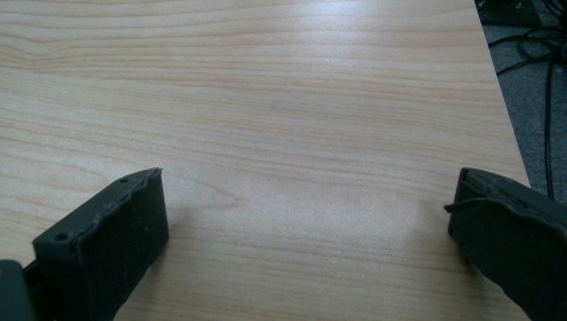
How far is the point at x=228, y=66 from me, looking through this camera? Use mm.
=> About 131 mm.
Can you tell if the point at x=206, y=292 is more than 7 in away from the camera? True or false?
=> False.
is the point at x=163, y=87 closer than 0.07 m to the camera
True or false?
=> False.
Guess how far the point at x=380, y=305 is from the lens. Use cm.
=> About 8.6 cm.
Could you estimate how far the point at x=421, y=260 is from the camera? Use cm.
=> About 9.2 cm.
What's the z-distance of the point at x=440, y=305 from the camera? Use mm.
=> About 86 mm.
